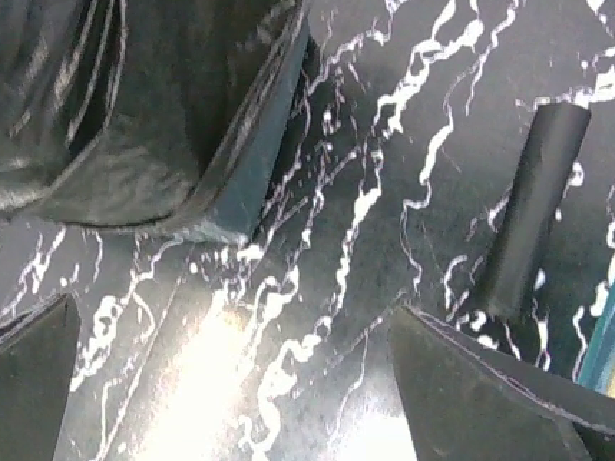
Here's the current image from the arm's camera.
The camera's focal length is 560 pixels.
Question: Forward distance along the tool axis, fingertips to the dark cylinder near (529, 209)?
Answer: 18.2 centimeters.

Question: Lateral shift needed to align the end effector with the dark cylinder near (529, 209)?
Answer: Right: 20.5 centimeters.

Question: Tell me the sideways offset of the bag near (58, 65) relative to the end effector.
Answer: Left: 5.5 centimeters.

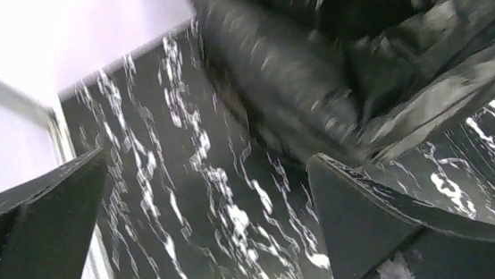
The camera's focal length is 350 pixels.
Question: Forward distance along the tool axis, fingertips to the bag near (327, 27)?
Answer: 32.8 centimeters.

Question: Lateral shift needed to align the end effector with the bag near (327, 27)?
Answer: Right: 16.3 centimeters.

